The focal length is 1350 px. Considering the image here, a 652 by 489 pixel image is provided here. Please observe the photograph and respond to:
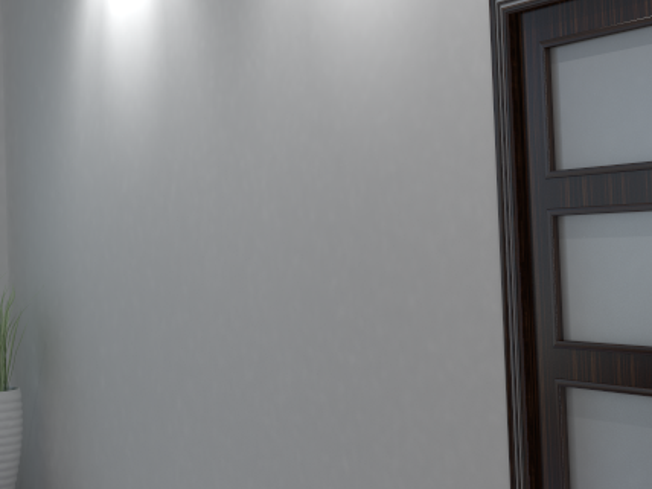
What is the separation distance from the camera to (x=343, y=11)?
4.48m

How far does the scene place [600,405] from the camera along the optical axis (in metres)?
3.55

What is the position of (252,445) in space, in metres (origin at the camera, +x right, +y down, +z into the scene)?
(-0.28, 0.76, 5.15)

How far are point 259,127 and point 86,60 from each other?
1866mm

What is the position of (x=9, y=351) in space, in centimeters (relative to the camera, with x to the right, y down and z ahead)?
(-183, 62, 775)

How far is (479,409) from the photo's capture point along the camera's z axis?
3928 mm

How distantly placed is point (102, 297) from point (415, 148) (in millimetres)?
2717

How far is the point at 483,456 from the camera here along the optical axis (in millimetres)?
3918

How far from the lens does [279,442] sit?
4.96 m

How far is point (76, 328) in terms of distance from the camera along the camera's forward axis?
6.77 metres

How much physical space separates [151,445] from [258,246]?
1.38 meters

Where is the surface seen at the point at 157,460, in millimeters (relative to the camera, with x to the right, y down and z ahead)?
(-739, 946, 5931)

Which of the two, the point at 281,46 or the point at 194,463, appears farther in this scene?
the point at 194,463

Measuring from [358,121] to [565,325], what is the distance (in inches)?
44.1

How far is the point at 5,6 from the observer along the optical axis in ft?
25.2

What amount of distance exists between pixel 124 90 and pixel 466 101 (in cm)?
261

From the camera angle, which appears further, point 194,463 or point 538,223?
point 194,463

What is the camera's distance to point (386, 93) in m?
4.28

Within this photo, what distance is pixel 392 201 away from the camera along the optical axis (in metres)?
4.27

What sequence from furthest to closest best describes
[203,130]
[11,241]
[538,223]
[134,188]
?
[11,241], [134,188], [203,130], [538,223]

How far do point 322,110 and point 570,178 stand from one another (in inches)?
49.6

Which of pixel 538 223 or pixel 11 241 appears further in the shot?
pixel 11 241

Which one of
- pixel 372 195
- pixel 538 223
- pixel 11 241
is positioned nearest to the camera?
pixel 538 223
